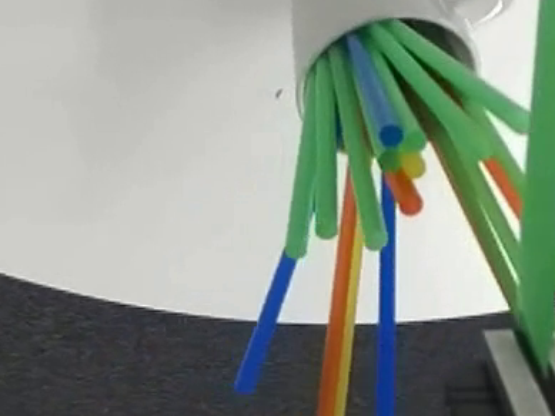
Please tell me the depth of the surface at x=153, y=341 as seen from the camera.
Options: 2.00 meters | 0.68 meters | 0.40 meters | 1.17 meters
2.00 meters

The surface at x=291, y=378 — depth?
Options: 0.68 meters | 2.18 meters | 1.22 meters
2.18 meters

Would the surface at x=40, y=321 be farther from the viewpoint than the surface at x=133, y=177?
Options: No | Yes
Yes

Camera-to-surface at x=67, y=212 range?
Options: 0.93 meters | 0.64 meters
0.64 meters

